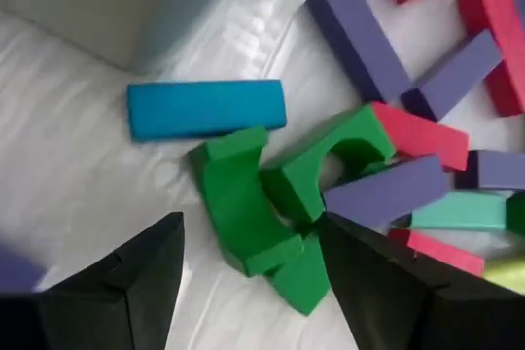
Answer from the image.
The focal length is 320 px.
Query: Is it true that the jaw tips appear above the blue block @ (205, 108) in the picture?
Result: no
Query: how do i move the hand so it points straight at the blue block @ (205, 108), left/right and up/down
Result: 1.5 cm to the left, 3.3 cm up
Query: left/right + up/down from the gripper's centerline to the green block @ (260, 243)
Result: 0.9 cm to the right, 2.3 cm down
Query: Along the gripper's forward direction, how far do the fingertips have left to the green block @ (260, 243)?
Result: ~2.7 cm
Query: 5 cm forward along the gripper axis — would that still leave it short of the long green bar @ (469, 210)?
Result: yes
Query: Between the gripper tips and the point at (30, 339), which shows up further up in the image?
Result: the gripper tips
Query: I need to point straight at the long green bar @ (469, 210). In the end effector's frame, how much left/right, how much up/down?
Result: 14.3 cm to the right, 3.1 cm down
